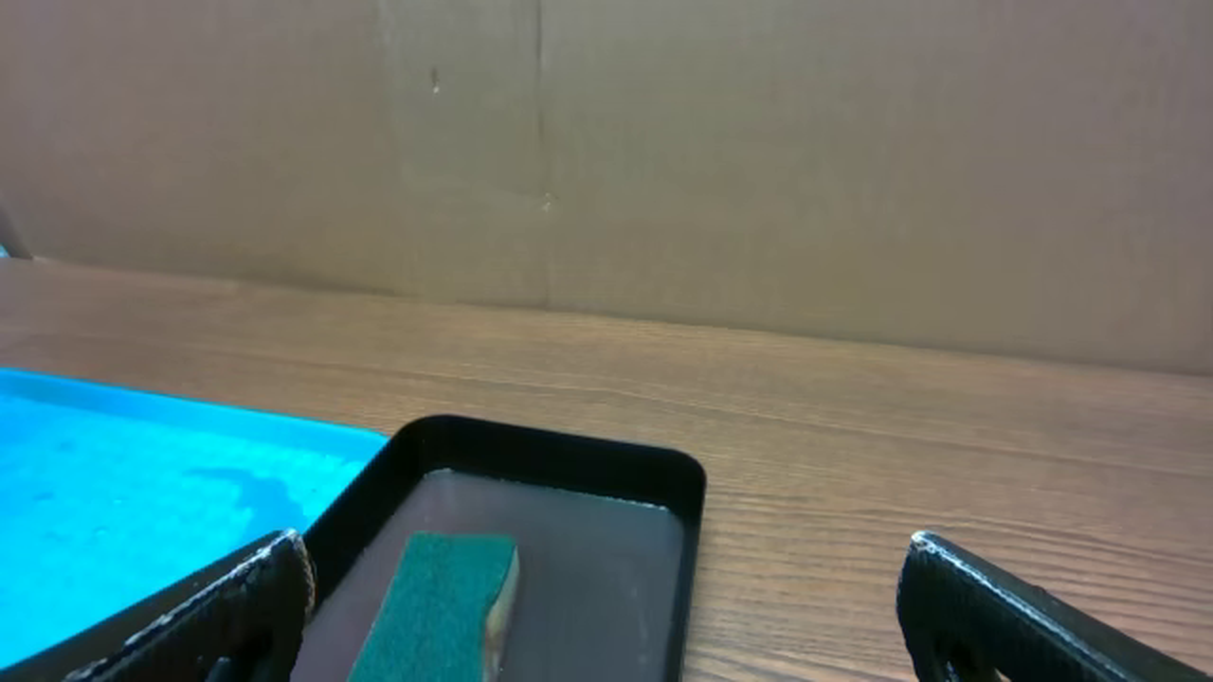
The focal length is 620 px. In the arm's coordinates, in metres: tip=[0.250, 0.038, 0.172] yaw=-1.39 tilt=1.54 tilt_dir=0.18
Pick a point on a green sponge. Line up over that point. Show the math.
Green sponge: at (436, 641)
Going straight down, the gripper lands: below the picture
Gap right in the picture ~ -0.064 m
Gap up in the picture ~ 0.102 m
Picture right, in the arm's axes = (cos(yaw), sin(yaw)) = (cos(-1.39), sin(-1.39)) = (0.180, -0.984)
Picture up, in the arm's axes = (-sin(yaw), cos(yaw)) = (0.984, 0.180)
Move = gap right * picture right + gap up * picture up = -0.064 * (0.180, -0.984) + 0.102 * (0.984, 0.180) = (0.089, 0.081) m
New position = tip + move = (0.250, 0.038) + (0.089, 0.081) = (0.339, 0.119) m
Length of the move = sqrt(0.089**2 + 0.081**2) = 0.120 m
Lined up before the move (within 0.02 m)? 0.120 >= 0.02, so no
